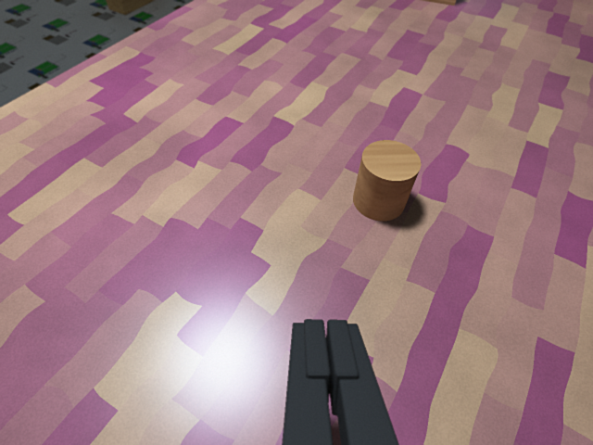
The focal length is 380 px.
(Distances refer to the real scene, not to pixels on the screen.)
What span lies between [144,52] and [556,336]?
11.40 inches

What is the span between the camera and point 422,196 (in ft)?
0.625

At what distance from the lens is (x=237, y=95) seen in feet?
0.779

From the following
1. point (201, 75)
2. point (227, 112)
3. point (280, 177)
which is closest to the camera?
point (280, 177)

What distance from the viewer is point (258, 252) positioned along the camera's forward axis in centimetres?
16.7

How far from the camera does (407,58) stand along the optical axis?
26.9 centimetres

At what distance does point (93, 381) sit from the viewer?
133 mm

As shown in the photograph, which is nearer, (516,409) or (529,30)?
(516,409)

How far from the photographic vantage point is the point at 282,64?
260mm

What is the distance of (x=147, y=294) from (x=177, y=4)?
2.638 metres

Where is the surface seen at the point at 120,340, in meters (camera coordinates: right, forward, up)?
(-0.066, 0.142, -0.044)

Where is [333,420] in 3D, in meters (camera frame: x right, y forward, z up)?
(0.012, 0.128, -0.067)

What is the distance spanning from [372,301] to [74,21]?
2.645m

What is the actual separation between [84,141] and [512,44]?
0.304m

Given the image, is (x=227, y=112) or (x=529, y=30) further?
(x=529, y=30)

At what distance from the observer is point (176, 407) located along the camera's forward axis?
0.129m

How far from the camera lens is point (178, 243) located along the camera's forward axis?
6.66 inches
